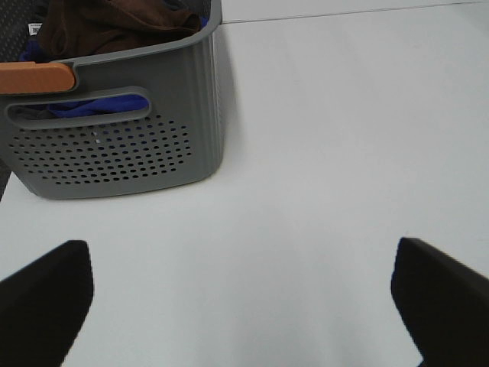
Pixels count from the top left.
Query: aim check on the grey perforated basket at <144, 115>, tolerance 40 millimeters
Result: no
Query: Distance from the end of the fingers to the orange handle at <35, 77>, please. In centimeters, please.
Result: 26.0
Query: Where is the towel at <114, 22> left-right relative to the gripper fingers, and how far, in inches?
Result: 6.0 left
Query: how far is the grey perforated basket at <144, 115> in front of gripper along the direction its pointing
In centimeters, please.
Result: 24.2
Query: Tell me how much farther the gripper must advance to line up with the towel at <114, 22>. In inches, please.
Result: 15.9
